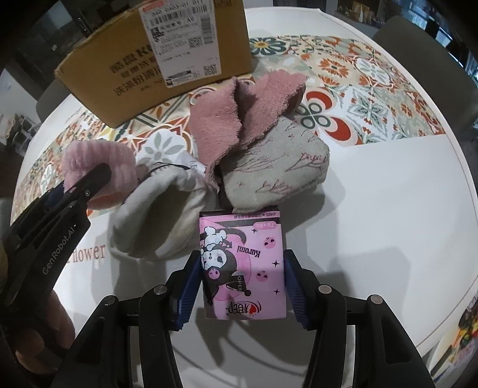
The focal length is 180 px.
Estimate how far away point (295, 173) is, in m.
0.101
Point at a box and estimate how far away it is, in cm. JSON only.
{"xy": [116, 72], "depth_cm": 13.4}
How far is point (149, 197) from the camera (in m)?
0.086
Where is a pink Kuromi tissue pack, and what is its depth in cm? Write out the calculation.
Position in the image: (241, 247)
Edges: (202, 267), (283, 262)
Size in pixels = √((283 − 202)² + (267 − 262)²) = 81 px
True size ≈ 4.8 cm
Distance = focal length × true size ÷ size in pixels = 180 × 4.8 ÷ 81 = 10.7 cm
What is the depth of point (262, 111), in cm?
13.2
